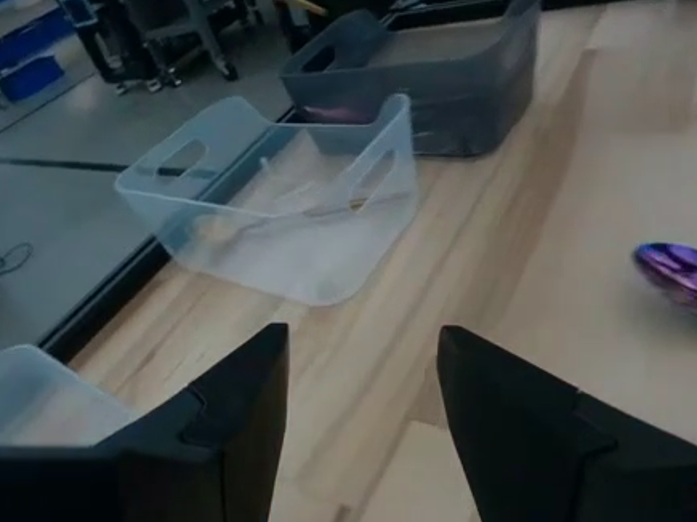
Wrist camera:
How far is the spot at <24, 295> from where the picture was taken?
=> Approximately 212 centimeters.
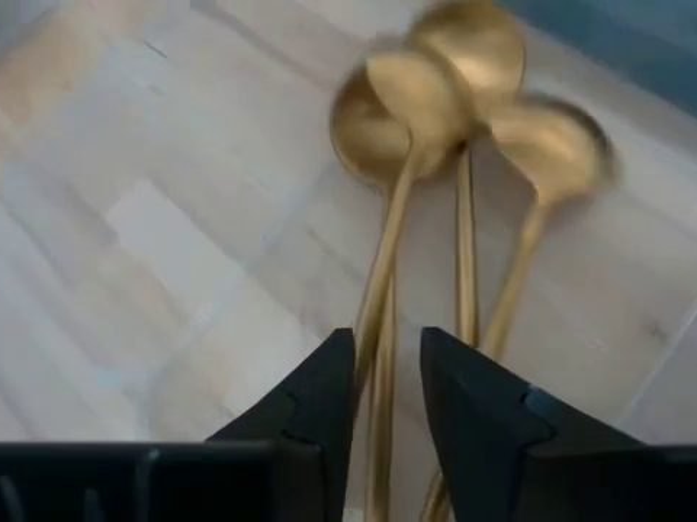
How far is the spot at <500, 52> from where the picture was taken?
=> Approximately 14 centimeters.
